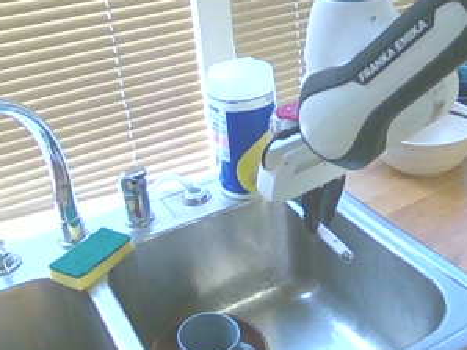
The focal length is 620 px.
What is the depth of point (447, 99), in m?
0.62
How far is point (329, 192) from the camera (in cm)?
81.2
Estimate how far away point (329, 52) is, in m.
0.66
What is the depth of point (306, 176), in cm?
74.8
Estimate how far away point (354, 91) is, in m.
0.54
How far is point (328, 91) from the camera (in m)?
0.56
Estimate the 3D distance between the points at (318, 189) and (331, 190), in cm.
2.7
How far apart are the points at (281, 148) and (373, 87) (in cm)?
21.3
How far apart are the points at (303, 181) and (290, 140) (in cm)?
6.2
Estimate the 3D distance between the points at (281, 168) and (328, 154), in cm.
14.2
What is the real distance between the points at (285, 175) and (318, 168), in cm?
5.3
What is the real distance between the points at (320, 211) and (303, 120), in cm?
26.5
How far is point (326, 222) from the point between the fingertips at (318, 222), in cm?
1.4
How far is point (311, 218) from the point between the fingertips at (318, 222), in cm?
1.5
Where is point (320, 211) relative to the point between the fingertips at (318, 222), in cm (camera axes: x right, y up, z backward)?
0.0, 2.1, 3.3
